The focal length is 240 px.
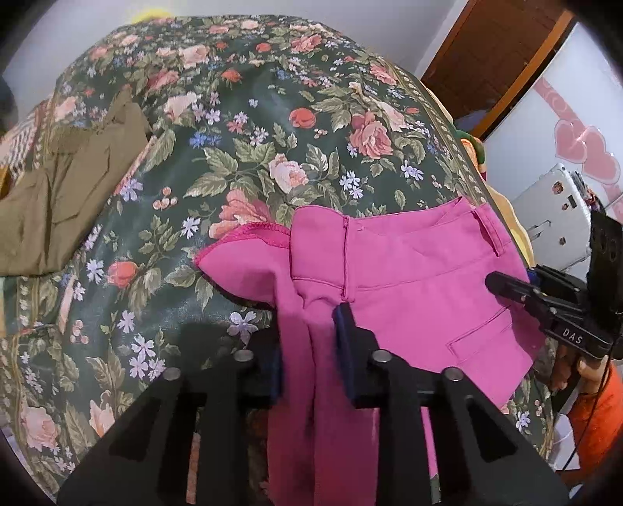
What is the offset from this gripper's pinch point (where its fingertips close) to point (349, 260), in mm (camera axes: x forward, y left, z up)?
(7, -21, 29)

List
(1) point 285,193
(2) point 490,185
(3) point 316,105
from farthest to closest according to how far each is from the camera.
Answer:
1. (2) point 490,185
2. (3) point 316,105
3. (1) point 285,193

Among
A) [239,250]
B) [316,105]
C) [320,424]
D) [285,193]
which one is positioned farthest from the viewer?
[316,105]

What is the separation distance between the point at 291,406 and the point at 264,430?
0.081 ft

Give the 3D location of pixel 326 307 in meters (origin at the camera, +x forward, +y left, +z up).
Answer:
(0.119, -0.007, -0.029)

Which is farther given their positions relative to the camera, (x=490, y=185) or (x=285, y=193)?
(x=490, y=185)

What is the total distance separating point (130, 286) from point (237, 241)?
0.236ft

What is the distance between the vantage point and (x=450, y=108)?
4.965 ft

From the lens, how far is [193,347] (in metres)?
0.106

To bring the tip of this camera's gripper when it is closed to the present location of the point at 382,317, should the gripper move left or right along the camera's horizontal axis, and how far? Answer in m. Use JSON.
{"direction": "right", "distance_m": 0.041}

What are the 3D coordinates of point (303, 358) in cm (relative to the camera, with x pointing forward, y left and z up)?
(10.1, 0.5, -4.9)

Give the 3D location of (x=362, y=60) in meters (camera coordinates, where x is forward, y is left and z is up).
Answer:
(0.319, -0.087, 0.335)

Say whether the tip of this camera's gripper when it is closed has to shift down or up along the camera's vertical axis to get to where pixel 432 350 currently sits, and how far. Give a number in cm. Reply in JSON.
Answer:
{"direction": "down", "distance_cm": 2.7}

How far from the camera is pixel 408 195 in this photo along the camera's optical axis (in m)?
0.211

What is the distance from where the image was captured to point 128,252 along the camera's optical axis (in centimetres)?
11.7

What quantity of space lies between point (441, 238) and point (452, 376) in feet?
0.455

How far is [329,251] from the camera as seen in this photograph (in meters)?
0.136

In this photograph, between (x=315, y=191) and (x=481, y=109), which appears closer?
(x=315, y=191)

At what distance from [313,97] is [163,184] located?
0.563ft

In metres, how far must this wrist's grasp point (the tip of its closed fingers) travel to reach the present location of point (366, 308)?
0.031

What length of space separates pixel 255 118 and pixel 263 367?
7.74 inches

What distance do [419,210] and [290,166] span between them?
0.123 metres

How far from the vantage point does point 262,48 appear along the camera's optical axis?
0.301m

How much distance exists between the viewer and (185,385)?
0.199 ft

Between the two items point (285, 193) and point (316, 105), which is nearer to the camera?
point (285, 193)

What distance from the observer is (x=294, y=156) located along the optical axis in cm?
18.9

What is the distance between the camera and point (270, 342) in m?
0.087
